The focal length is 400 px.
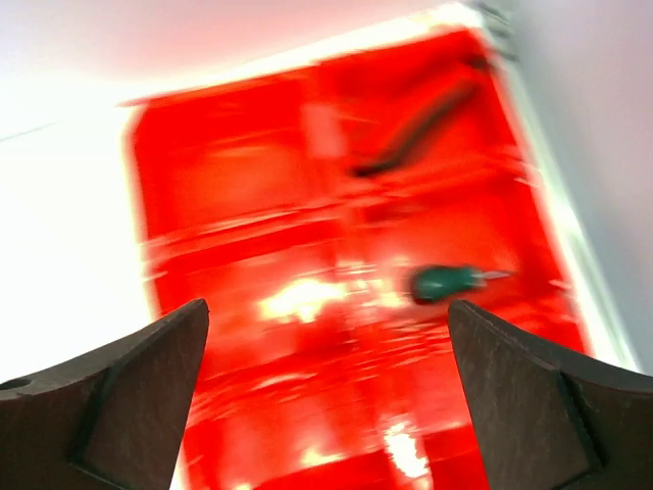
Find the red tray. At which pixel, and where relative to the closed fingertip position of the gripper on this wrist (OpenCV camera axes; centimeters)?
(235, 184), offset (-8.8, -8.2, 22.4)

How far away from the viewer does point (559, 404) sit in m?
0.077

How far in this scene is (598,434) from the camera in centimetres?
6.6

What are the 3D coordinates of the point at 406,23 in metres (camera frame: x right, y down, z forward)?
(0.078, -0.232, 0.413)

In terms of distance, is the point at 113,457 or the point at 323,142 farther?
the point at 323,142

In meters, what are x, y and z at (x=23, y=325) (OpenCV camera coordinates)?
(-0.289, 0.073, 0.373)

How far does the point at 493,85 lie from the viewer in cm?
35.9

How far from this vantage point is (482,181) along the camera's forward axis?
0.329m

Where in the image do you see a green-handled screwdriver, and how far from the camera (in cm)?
(446, 282), 32.4 cm

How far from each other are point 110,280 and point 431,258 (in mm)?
298

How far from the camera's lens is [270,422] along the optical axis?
1.067ft

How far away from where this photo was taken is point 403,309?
0.309 meters

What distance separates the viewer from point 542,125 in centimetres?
41.9

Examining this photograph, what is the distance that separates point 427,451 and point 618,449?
0.258 metres

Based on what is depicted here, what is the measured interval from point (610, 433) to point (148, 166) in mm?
375

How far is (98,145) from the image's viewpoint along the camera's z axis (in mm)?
402

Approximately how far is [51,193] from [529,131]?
0.493 m

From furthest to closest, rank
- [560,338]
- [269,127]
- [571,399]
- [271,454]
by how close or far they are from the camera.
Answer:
[269,127] → [271,454] → [560,338] → [571,399]

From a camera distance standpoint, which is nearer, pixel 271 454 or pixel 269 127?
pixel 271 454
